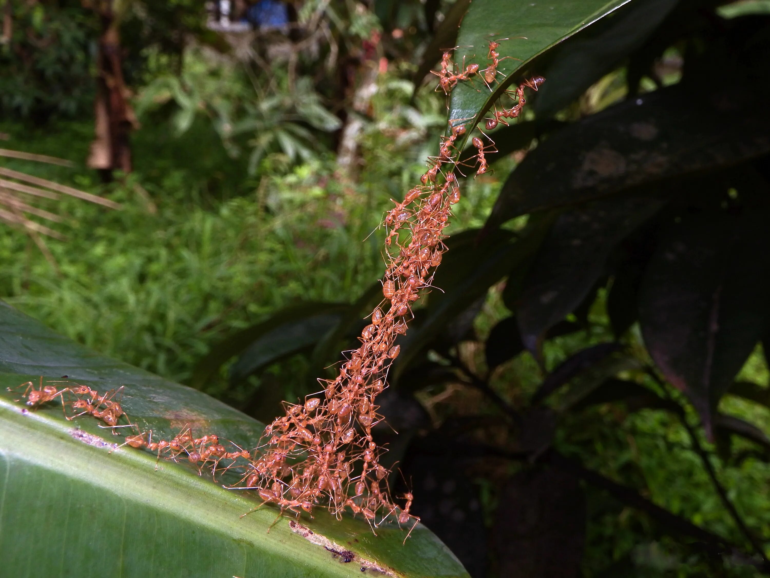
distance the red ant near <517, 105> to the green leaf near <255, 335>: 12.2 centimeters
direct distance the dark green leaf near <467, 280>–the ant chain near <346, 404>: 7.1 centimeters
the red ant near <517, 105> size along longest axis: 1.1 centimeters
